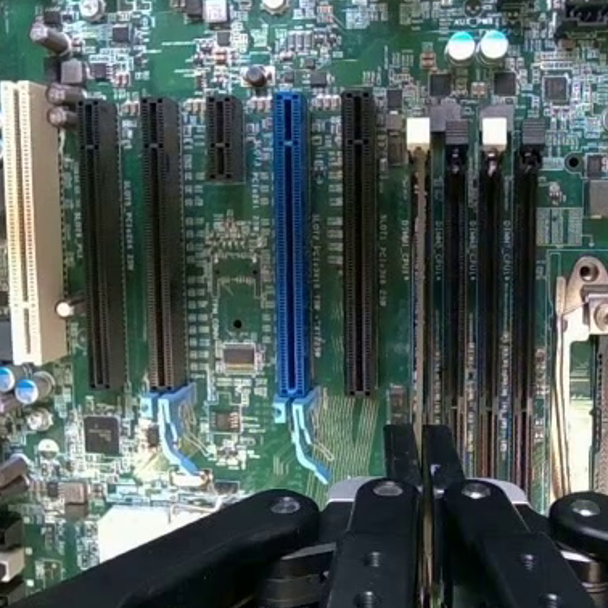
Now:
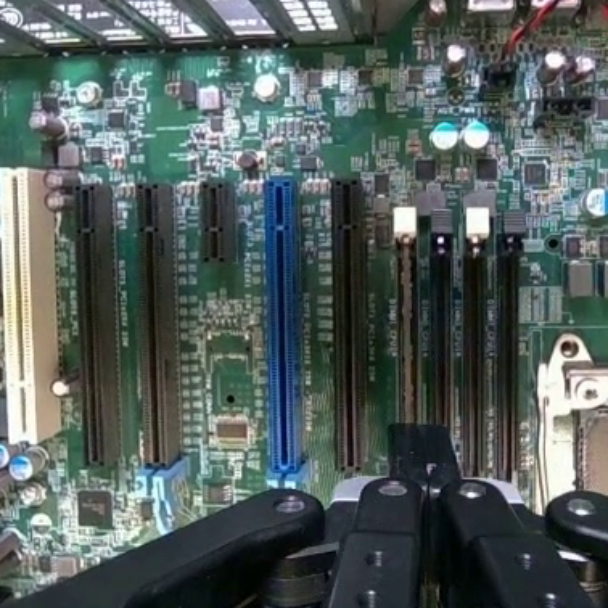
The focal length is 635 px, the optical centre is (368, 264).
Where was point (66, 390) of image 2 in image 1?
[71, 311]
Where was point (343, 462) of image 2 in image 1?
[352, 387]
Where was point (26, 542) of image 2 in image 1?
[34, 468]
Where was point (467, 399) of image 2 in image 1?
[481, 325]
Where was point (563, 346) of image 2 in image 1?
[583, 270]
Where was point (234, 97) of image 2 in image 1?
[241, 9]
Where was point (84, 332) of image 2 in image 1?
[88, 254]
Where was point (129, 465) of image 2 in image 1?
[135, 391]
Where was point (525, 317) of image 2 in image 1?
[542, 239]
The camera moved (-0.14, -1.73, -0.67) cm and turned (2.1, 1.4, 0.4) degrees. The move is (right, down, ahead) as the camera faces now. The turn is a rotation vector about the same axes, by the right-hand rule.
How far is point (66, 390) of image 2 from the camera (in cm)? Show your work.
In image 1: (71, 311)
Lens distortion: small
With the camera's turn undone = (71, 311) rotated by (-2.1, -1.4, -0.4) degrees = (51, 337)
Parallax in y = 337 - 390 = -53 px
Pixels from centre = 337 - 264 = 73 px
Depth = (focal length * move down - pixels from centre * move ahead) / parallax = (635 * (-1.73) - 73 * (-0.67)) / (-53) = (-1098.55 - (-48.91)) / (-53) = -1049.64 / (-53) = 19.8 cm
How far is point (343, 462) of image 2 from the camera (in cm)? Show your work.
In image 1: (352, 387)
Lens distortion: small
With the camera's turn undone = (352, 387) rotated by (-2.1, -1.4, -0.4) degrees = (337, 412)
Parallax in y = 412 - 462 = -50 px
Pixels from centre = 412 - 264 = 148 px
Depth = (focal length * move down - pixels from centre * move ahead) / parallax = (635 * (-1.73) - 148 * (-0.67)) / (-50) = (-1098.55 - (-99.16)) / (-50) = -999.39 / (-50) = 20.0 cm
